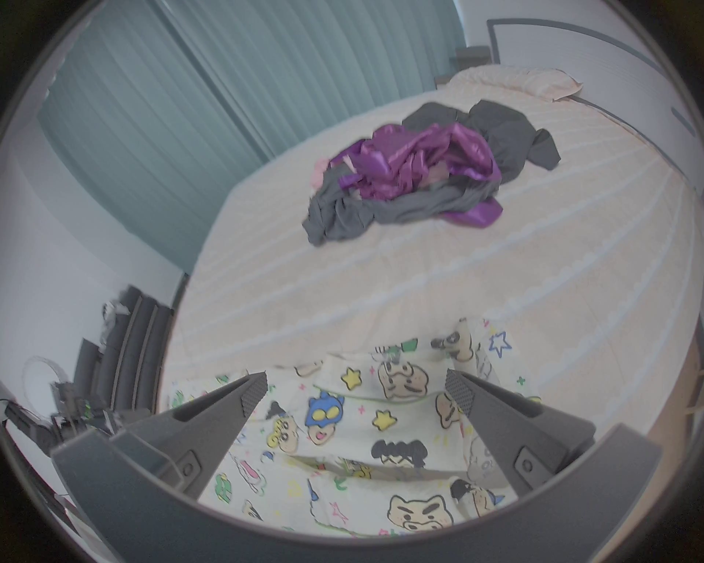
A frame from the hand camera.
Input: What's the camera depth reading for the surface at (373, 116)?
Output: approx. 0.728 metres
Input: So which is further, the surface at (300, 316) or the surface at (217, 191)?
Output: the surface at (217, 191)
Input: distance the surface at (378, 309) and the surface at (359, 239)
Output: approx. 0.129 metres
